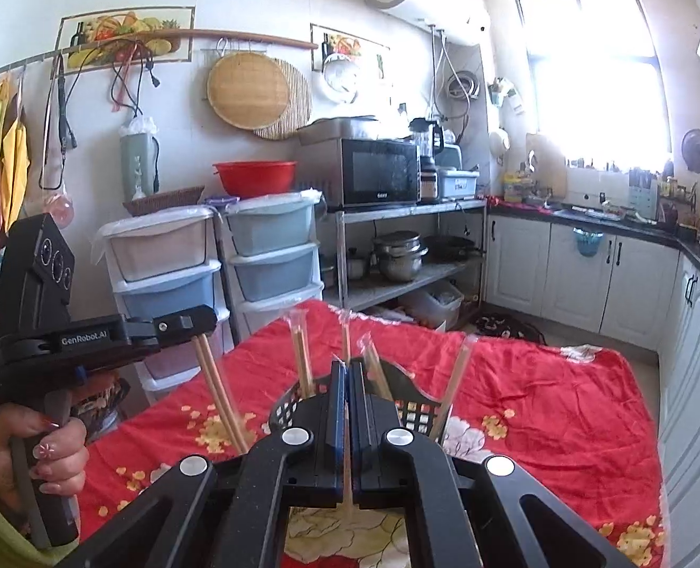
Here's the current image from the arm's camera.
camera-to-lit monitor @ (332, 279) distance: Not in this picture
depth to the spot at (365, 542): 9.9 inches
black basket position in the image: (414, 407)
